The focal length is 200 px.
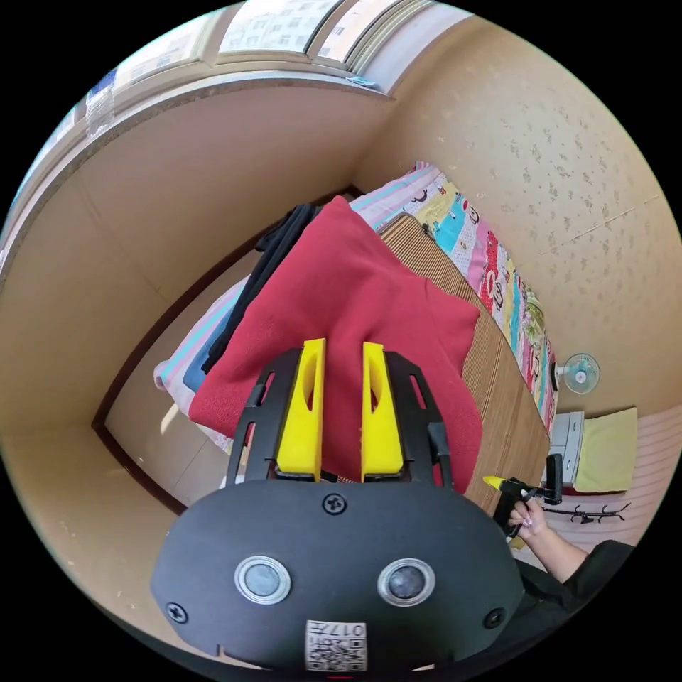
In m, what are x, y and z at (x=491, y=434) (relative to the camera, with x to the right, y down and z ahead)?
(0.563, 0.326, 0.593)

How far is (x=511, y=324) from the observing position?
833mm

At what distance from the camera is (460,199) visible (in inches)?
34.58

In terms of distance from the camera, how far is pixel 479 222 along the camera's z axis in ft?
2.999

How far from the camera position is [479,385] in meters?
0.611

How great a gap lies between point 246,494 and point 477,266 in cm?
105.2

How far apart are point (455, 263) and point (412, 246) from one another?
0.245 metres

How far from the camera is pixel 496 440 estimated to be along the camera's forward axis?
60.9 cm

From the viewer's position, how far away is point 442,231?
2.302 feet

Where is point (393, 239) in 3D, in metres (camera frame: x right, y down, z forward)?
(0.151, -0.333, 0.549)

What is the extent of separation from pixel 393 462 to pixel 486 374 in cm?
77.6

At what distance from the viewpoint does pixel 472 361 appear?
0.612 m

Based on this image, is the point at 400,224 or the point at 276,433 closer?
the point at 276,433

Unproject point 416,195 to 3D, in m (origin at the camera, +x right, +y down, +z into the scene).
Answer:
(0.314, -0.660, 0.680)

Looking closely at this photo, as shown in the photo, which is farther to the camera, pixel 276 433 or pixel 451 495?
pixel 276 433

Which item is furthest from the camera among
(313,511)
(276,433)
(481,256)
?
(481,256)

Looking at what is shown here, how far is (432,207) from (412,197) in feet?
0.423

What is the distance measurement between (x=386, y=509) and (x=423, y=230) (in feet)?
2.650

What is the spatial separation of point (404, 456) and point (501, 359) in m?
0.923

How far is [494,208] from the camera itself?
0.844 m

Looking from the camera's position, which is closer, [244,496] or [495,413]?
[244,496]

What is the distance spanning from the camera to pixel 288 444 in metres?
0.068

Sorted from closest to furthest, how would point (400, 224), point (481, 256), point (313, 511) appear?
point (313, 511)
point (400, 224)
point (481, 256)
